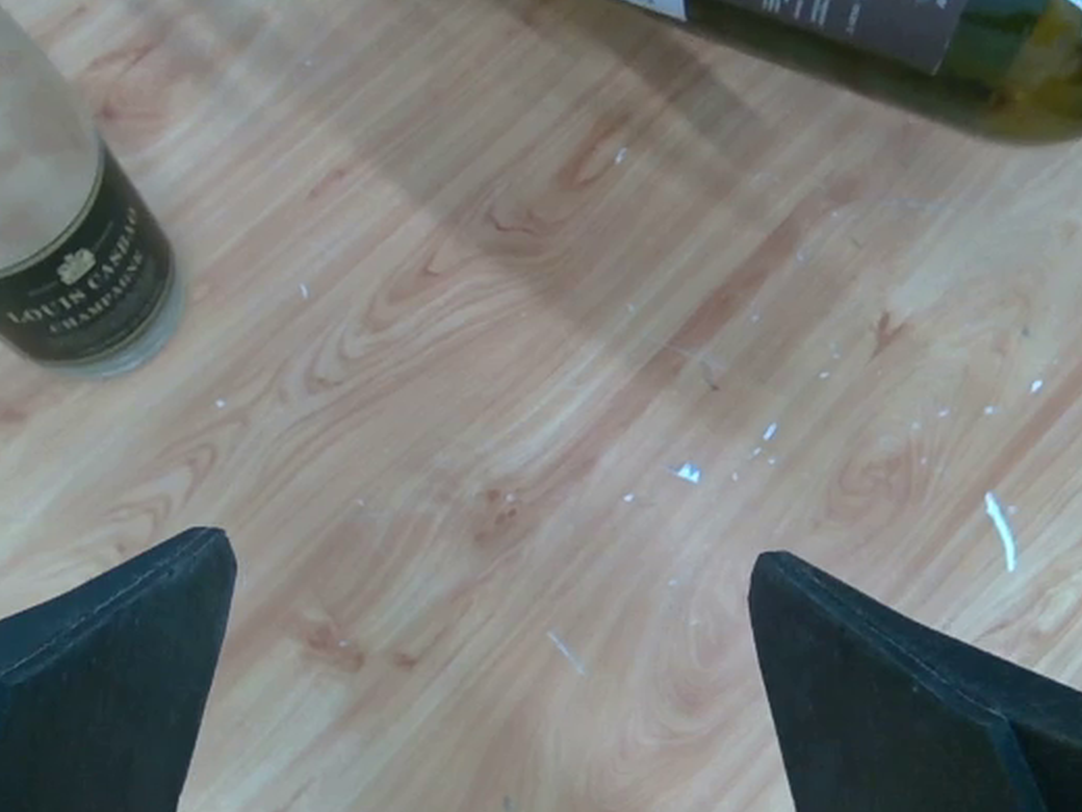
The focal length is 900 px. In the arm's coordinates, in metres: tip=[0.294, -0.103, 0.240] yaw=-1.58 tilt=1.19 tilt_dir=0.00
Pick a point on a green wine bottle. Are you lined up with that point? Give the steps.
Green wine bottle: at (1018, 38)
Going straight down, the gripper lands at: (503, 671)
Error right in the image ≈ 0.131 m
Error up in the image ≈ 0.143 m
Image right, in the arm's axes = (cos(yaw), sin(yaw)) = (cos(-1.58), sin(-1.58)) = (-0.009, -1.000)
Image up, in the arm's axes = (-sin(yaw), cos(yaw)) = (1.000, -0.009)
Move = error right · image right + error up · image up = 0.131 · (-0.009, -1.000) + 0.143 · (1.000, -0.009) = (0.142, -0.132) m
Target = tip + move = (0.294, -0.103) + (0.142, -0.132) = (0.436, -0.235) m
Distance to move = √(0.142² + (-0.132)²) = 0.194 m
Lined up (within 0.02 m)? 0.194 ≥ 0.02, so no
